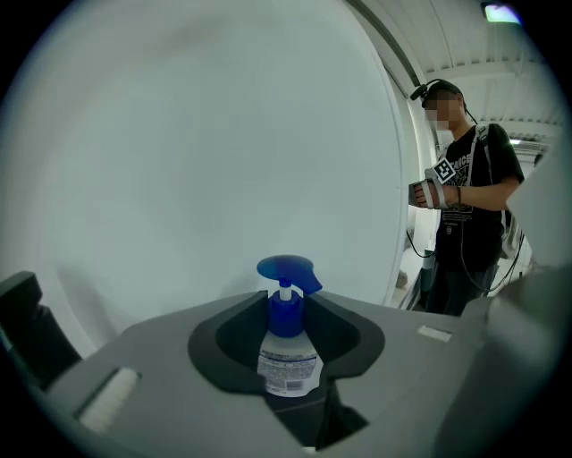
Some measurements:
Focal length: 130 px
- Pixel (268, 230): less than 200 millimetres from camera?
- yes
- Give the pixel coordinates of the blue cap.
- (286, 319)
